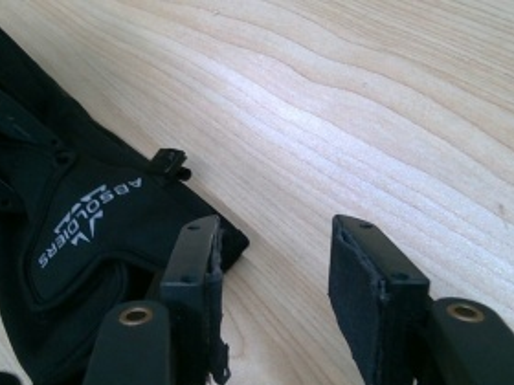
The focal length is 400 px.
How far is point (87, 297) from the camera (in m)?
0.13
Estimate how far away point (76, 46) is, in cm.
22.4
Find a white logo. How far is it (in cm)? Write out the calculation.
Position in the image: (76, 228)
Opposite edges: (42, 267), (115, 185)
Apparent span = √((115 − 42)² + (267 − 185)²) = 110 px
Real span ≈ 4.1 cm
Depth = focal length × real span ÷ apparent span = 400 × 4.1 ÷ 110 = 14.9 cm
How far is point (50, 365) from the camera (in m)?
0.14
